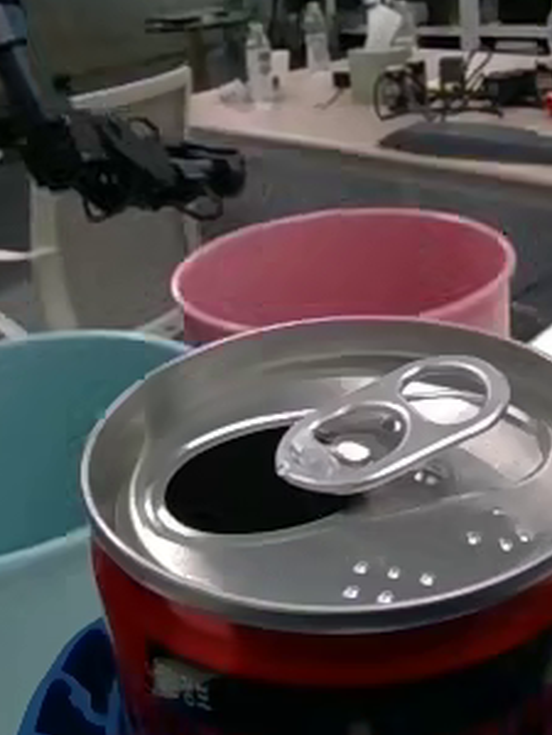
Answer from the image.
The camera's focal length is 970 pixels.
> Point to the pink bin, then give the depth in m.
344,273, 0.54 metres
